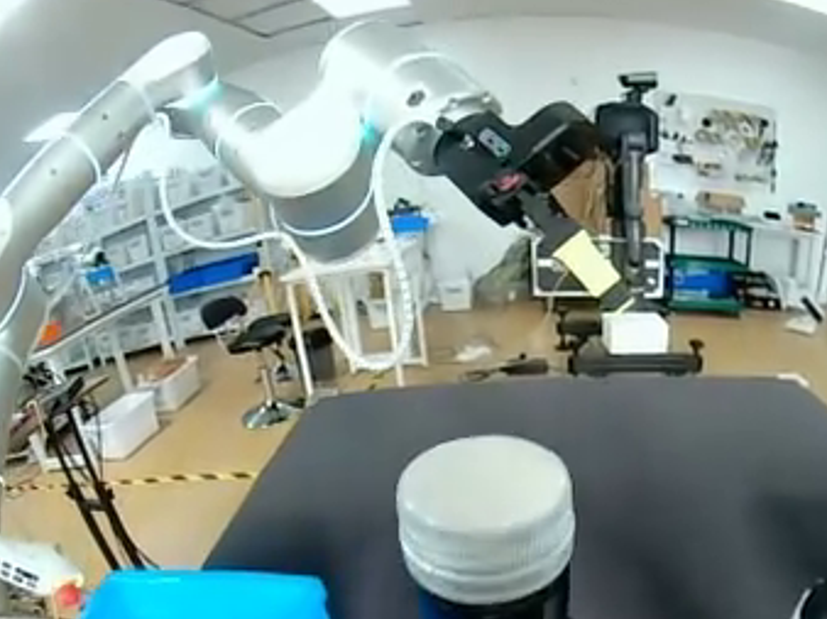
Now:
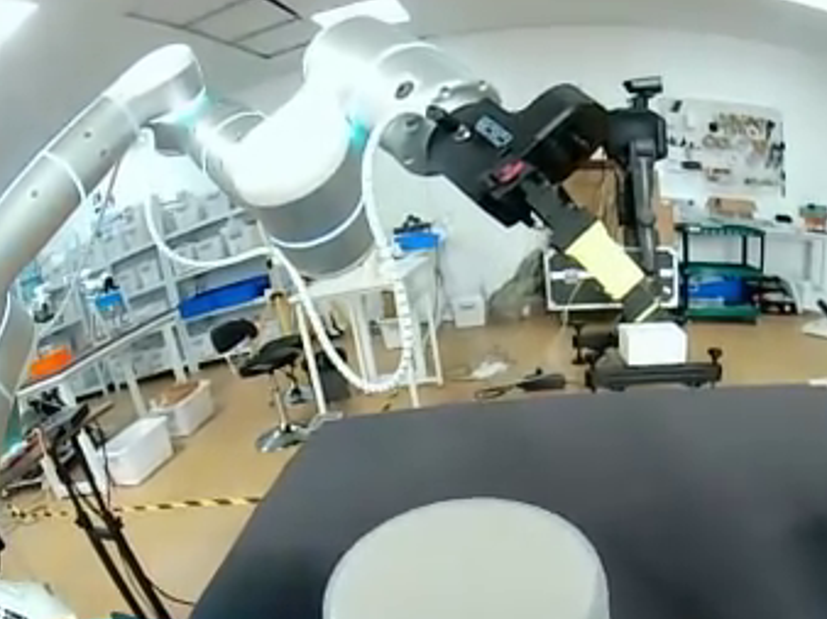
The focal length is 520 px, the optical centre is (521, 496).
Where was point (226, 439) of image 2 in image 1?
[212, 414]
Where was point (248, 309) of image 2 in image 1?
[235, 287]
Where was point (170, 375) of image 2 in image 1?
[157, 350]
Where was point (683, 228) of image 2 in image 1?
[671, 221]
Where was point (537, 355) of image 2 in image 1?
[521, 341]
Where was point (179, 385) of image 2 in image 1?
[167, 360]
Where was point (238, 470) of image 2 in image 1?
[224, 446]
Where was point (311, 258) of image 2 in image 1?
[320, 245]
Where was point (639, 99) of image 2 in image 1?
[634, 93]
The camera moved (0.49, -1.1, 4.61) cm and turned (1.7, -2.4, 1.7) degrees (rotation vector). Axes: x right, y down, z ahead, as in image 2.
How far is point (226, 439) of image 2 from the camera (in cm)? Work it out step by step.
Same point in image 1: (212, 414)
Lens distortion: too large to triangulate
Depth by eye ≈ 246.7 cm
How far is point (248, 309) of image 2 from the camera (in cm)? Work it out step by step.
Same point in image 1: (235, 287)
Lens distortion: too large to triangulate
Depth by eye ≈ 351.4 cm
